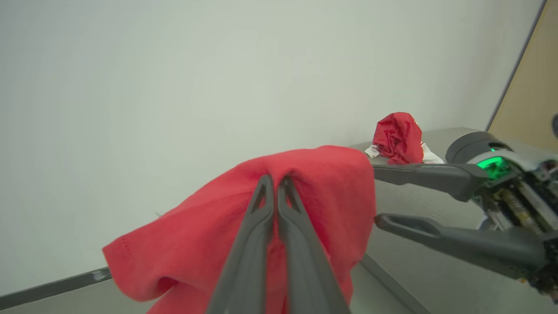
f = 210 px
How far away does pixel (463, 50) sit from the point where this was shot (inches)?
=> Approximately 38.4 inches
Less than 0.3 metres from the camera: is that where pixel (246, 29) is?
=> No
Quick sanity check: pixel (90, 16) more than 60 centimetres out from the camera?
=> No
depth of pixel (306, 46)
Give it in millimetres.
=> Approximately 597 millimetres
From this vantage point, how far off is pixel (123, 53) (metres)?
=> Approximately 0.420 metres
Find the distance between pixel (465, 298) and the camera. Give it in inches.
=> Approximately 16.2 inches
